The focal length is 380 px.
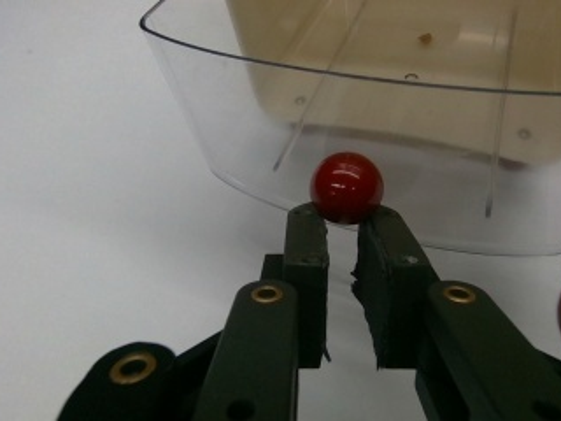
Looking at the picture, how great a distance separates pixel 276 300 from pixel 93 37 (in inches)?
10.90

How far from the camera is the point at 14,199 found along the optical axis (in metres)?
0.20

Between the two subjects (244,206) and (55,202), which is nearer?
(244,206)

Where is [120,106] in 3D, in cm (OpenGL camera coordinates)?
(-9.2, 6.0, -22.7)

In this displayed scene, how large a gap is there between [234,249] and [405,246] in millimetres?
93

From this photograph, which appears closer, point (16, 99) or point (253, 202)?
point (253, 202)

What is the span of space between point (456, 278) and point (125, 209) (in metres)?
0.15

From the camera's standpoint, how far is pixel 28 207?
0.20 meters

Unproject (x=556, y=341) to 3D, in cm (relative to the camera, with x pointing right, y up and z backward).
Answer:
(9.1, -4.3, -11.8)

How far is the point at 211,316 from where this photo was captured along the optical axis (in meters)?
0.15

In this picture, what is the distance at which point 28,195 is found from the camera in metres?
0.20

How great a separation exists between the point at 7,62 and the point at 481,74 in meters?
0.30

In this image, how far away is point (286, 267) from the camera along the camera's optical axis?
7.8 centimetres

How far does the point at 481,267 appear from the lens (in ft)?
0.45

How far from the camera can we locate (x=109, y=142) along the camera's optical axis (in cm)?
21.2

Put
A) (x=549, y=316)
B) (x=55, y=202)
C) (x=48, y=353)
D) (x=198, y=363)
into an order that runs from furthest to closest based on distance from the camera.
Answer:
1. (x=55, y=202)
2. (x=48, y=353)
3. (x=549, y=316)
4. (x=198, y=363)

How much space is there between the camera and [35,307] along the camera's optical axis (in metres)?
0.17

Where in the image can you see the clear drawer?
(428, 165)
